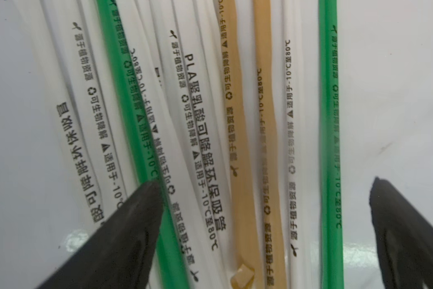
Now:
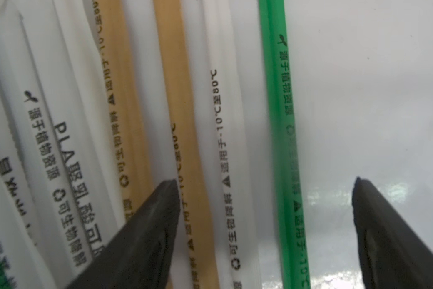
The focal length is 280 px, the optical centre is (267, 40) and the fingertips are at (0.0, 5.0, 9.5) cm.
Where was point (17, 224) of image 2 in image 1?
[164, 106]
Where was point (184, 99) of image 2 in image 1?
[267, 54]
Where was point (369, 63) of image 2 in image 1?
[392, 58]
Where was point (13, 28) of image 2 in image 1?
out of view
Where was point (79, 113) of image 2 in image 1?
[201, 50]
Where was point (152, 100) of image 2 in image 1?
[245, 52]
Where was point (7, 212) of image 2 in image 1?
[158, 99]
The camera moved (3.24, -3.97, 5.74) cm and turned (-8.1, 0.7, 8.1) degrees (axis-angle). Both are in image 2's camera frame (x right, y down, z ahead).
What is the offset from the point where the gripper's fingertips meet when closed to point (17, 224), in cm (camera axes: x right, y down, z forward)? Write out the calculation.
Match in image 1: (164, 106)
Lens distortion: small
With the camera's turn undone = (164, 106) rotated by (8.1, -0.7, -8.1) degrees = (170, 79)
Parallax in x = 170 - 17 = 153 px
Pixels from centre = 170 - 267 = -97 px
Depth = (focal length * move right - pixels from centre * move ahead) / parallax = (280 * 3.24 - (-97) * 5.74) / 153 = (907.2 - (-556.78)) / 153 = 1463.98 / 153 = 9.6 cm
Right of the camera ~ -8.7 cm
Down from the camera ~ 5.9 cm
Offset = (right, down, depth) - fingertips = (-8.7, 5.9, 9.6) - (0.0, 5.0, 9.5) = (-8.7, 0.9, 0.1) cm
Between the fingers? no
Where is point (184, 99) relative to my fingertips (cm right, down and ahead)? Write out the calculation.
Match in image 1: (267, 54)
Lens distortion: small
With the camera's turn undone = (267, 54) rotated by (8.1, -0.7, -8.1) degrees = (263, 15)
Parallax in y = 15 - 99 = -84 px
Pixels from centre = 15 - 40 = -25 px
Depth = (focal length * move down - pixels from centre * move ahead) / parallax = (280 * (-3.97) - (-25) * 5.74) / (-84) = (-1111.6 - (-143.5)) / (-84) = -968.1 / (-84) = 11.5 cm
Right of the camera = (x - centre x) * depth / focal length = (184 - 267) * 11.5 / 280 = -3.4 cm
Down from the camera = (y - centre y) * depth / focal length = (99 - 40) * 11.5 / 280 = 2.4 cm
Offset = (right, down, depth) - fingertips = (-3.4, 2.4, 11.5) - (0.0, 5.0, 9.5) = (-3.4, -2.6, 2.0) cm
Between the fingers? no
